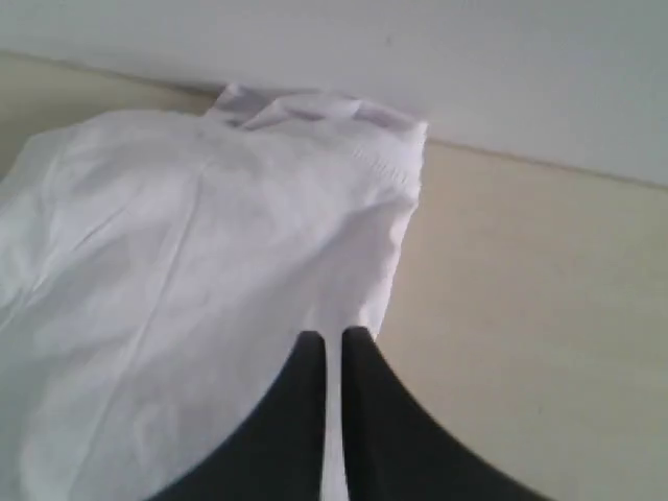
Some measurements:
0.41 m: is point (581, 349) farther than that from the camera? no
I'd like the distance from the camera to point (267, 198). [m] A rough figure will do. 0.28
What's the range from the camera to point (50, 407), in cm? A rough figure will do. 27
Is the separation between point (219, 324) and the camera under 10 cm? no
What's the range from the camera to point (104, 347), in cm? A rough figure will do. 28
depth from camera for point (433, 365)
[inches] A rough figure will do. 12
